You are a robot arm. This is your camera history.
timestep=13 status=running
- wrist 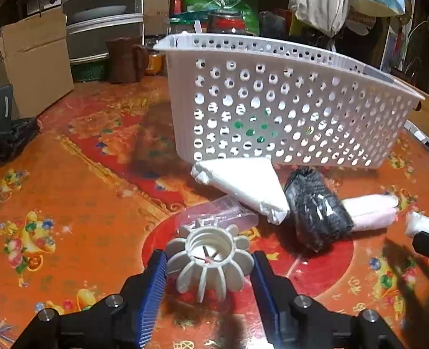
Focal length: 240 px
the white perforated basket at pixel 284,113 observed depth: 19.5 cm.
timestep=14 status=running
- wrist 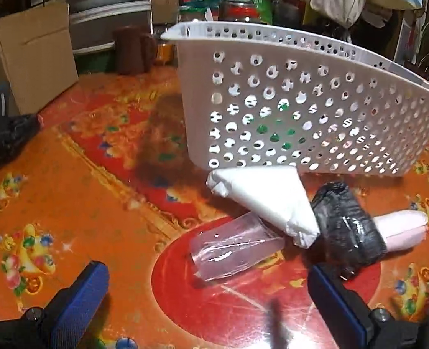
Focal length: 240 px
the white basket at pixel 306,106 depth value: 15.5 cm.
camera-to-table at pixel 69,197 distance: 19.0 cm.
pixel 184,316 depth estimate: 12.3 cm.
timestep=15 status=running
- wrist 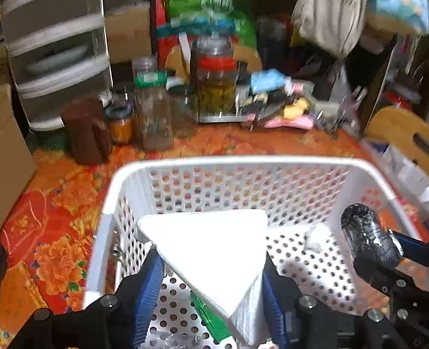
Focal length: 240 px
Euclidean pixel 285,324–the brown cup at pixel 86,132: 42.5 cm.
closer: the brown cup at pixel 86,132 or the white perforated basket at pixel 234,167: The white perforated basket.
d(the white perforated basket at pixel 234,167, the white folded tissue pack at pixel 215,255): 15.3 cm.
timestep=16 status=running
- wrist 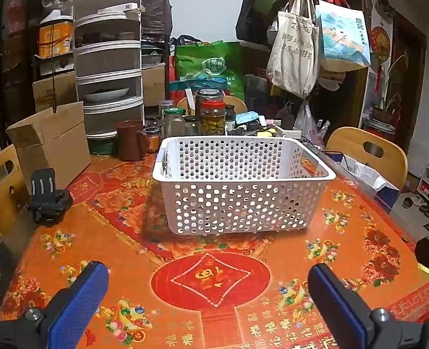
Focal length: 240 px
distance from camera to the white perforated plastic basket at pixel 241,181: 33.9 cm.
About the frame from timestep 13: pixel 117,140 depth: 28.6 cm.
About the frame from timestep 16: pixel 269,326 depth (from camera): 25.5 cm.
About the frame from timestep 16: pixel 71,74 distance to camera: 96.0 cm.
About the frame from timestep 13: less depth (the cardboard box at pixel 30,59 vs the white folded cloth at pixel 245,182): The white folded cloth.
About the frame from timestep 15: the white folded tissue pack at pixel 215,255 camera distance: 10.7 cm.
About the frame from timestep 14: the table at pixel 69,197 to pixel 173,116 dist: 17.4 cm.
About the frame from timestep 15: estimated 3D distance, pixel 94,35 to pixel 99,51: 4.4 cm.
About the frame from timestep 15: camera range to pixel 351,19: 53.1 cm.
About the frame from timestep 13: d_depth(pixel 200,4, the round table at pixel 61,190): 68.7 cm.
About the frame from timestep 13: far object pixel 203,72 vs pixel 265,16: Pixel 265,16.
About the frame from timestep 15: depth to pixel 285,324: 6.3 cm.
